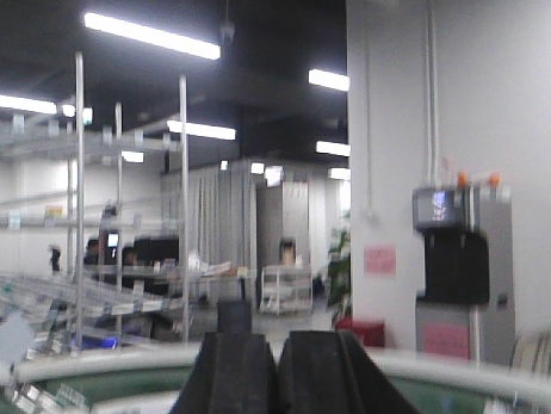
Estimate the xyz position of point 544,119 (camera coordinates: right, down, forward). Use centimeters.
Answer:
(139.7, -45.2, 309.8)

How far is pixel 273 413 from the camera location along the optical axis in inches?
3.45

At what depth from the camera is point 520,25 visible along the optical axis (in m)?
3.20

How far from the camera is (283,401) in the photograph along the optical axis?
0.09 metres

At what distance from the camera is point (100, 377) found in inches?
63.88

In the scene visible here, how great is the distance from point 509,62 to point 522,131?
0.39 metres

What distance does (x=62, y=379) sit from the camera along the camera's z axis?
63.19 inches

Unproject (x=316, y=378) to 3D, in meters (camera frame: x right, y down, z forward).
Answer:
(0.007, 0.028, 0.094)

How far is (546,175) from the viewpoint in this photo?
3102 mm

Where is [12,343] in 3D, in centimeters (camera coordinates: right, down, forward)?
(-63.6, 33.0, 143.1)

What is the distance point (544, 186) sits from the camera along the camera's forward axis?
310.8 cm

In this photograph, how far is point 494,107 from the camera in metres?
3.30

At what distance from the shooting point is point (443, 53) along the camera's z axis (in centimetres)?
355.6

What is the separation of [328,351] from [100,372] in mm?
1694
